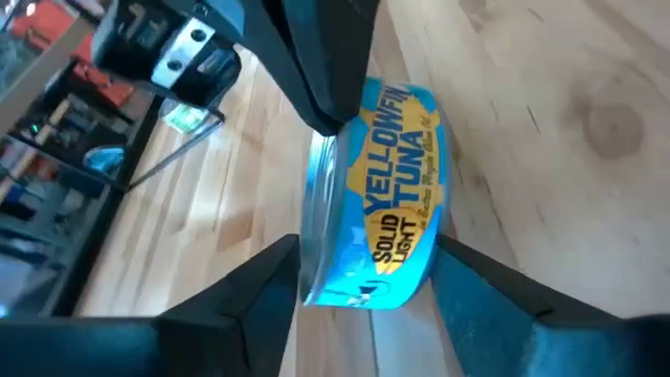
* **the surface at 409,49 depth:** 22.8 cm.
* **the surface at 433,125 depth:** 9.7 cm.
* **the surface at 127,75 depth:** 15.0 cm.
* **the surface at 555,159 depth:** 13.2 cm.
